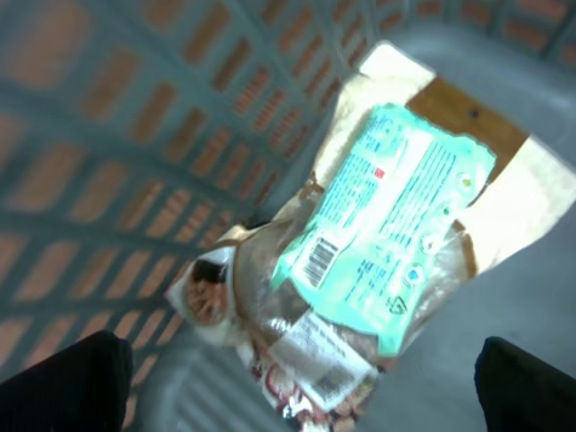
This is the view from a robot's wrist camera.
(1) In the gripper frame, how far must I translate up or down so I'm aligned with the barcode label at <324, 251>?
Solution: down 3.6 cm
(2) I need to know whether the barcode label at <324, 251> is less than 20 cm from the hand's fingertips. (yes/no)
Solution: yes
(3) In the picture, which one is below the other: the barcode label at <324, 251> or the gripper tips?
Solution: the gripper tips
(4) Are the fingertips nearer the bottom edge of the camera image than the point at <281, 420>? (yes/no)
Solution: no
